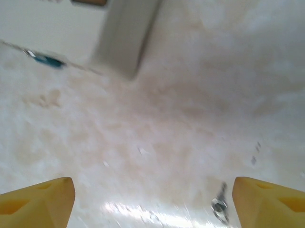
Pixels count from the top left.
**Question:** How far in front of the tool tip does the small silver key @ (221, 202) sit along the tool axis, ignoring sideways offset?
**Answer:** 59 millimetres.

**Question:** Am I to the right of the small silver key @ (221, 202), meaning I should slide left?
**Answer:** No.

